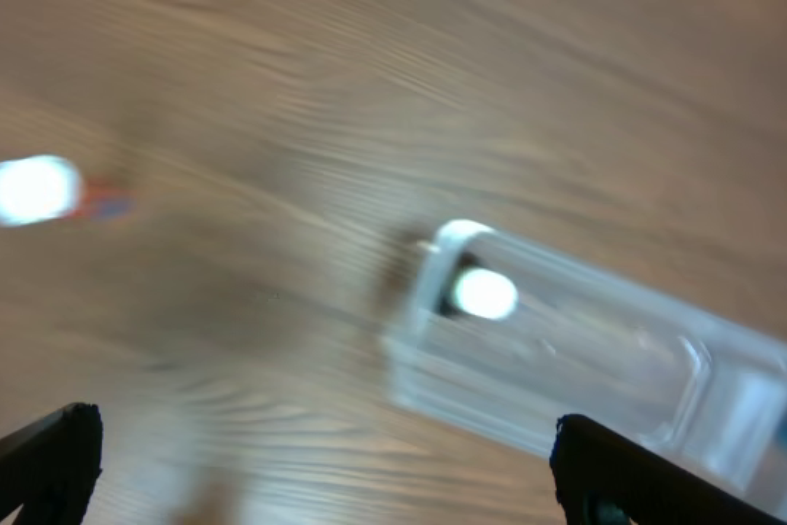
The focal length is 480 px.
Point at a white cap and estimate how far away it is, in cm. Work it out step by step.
Location: (26, 191)
Edge pixels: (22, 160), (34, 221)
Size in pixels = sqrt((34 - 22)^2 + (221 - 160)^2) = 62 px
Real size: about 3.2 cm
Depth = focal length * real size / size in pixels = 480 * 3.2 / 62 = 24.8 cm
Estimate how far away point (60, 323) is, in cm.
38.7
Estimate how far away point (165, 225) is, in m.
0.39
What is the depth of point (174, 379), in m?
0.40
